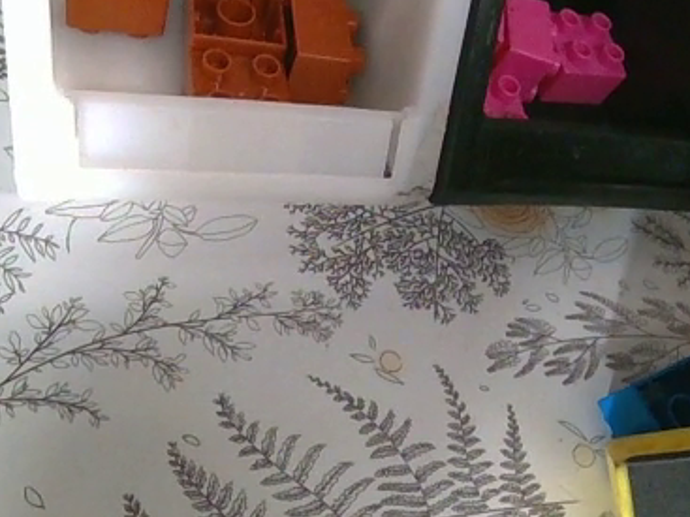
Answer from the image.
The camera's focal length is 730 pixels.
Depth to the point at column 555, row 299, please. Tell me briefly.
Somewhere near 10.6 in.

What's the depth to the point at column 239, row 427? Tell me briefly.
8.2 in from the camera.

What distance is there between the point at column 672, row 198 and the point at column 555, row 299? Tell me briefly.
The distance is about 2.2 in.

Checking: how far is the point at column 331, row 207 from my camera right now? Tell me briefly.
10.0 in, roughly.

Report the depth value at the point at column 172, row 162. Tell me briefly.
About 7.9 in from the camera.

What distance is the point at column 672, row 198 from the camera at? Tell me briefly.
Somewhere near 10.5 in.

